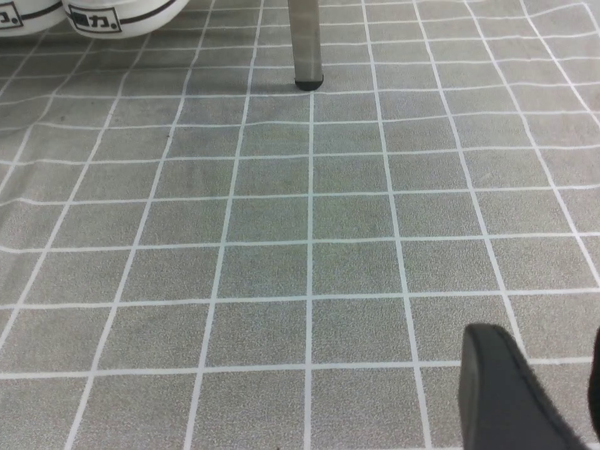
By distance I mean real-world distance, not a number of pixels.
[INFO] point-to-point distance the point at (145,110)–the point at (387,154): 6.9 in
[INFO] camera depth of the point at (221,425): 9.2 in
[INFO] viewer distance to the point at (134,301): 11.2 in
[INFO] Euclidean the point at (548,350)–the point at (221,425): 5.8 in
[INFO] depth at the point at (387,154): 14.2 in
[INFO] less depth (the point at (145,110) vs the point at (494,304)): the point at (494,304)
